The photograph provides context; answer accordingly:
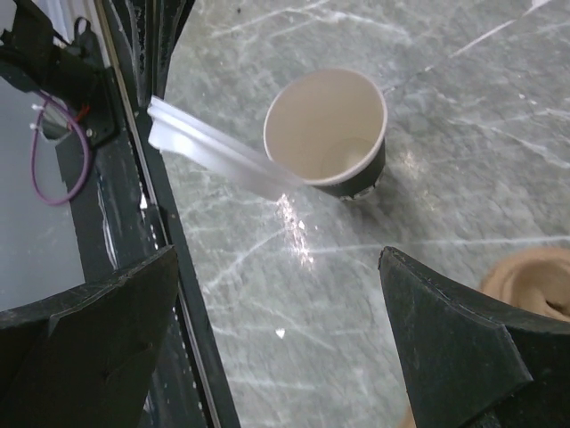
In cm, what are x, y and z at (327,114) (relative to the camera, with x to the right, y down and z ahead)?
(2.7, -7.5, 26.9)

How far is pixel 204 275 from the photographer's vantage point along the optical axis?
38.4 cm

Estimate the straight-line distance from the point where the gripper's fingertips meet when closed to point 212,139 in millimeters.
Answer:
58

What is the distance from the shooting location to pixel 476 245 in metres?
0.29

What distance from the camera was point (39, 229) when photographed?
49.4cm

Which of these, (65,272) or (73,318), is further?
(65,272)

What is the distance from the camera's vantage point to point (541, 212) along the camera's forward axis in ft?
0.92

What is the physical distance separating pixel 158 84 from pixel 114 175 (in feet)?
1.12

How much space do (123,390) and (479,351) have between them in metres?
0.10

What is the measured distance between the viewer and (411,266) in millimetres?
118

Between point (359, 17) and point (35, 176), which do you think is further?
point (35, 176)

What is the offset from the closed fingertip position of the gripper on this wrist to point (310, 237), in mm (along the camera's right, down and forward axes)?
(24, 7, 199)

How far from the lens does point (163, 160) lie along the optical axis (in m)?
0.44

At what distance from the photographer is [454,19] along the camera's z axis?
33.6cm

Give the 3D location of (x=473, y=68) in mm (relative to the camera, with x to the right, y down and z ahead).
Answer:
(168, -133, 321)

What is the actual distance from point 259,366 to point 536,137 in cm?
32.3

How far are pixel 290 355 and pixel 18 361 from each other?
0.29 meters

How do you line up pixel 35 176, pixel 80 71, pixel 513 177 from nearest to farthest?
1. pixel 513 177
2. pixel 80 71
3. pixel 35 176

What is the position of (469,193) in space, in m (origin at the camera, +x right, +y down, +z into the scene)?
(0.155, -0.016, 0.303)

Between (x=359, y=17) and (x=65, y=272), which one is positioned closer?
(x=359, y=17)

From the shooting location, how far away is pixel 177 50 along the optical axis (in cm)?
46.6

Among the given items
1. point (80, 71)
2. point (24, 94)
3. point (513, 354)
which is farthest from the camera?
point (24, 94)

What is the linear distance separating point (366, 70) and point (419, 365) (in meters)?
0.32

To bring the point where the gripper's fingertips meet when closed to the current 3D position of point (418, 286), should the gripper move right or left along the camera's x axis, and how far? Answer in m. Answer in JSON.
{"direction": "right", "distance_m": 0.044}

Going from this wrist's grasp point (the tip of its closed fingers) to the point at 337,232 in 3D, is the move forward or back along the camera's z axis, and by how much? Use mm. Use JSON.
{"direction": "forward", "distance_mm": 190}

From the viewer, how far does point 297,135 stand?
269mm

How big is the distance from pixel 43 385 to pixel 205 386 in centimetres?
33.1
